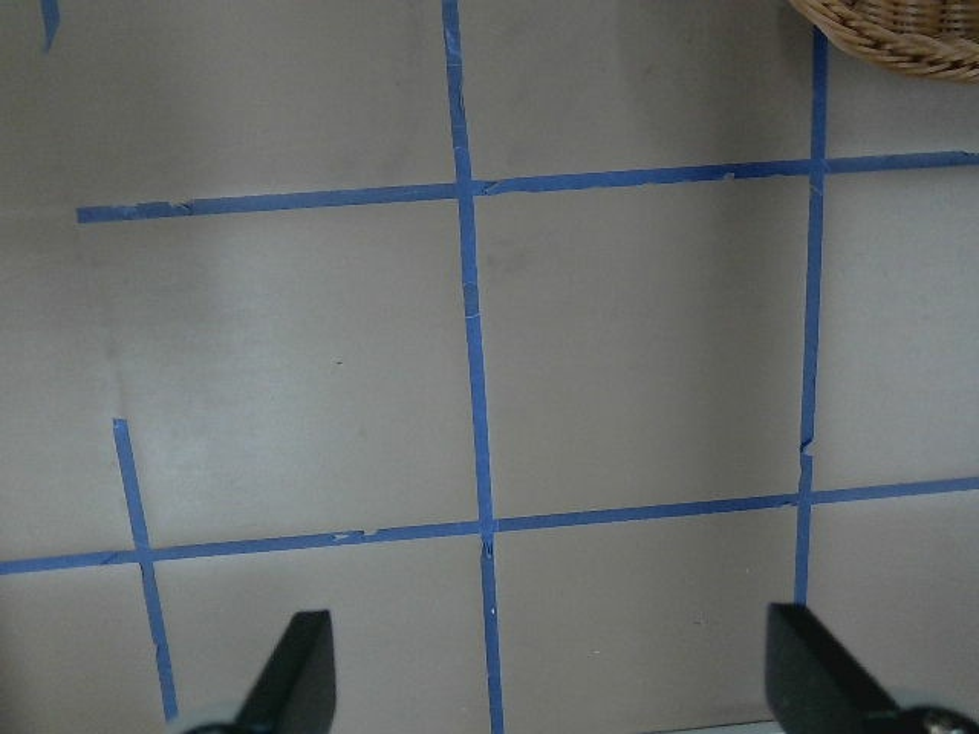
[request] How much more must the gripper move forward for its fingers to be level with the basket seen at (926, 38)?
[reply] I'd say 28.3 centimetres.
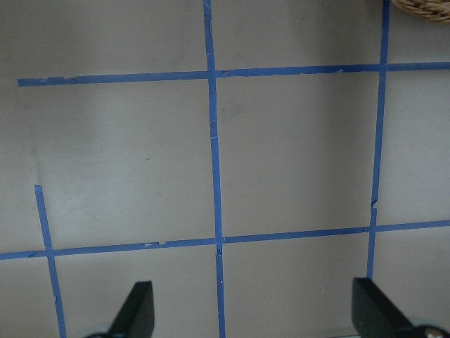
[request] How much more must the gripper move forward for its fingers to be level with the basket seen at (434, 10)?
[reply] I'd say 22.8 centimetres.
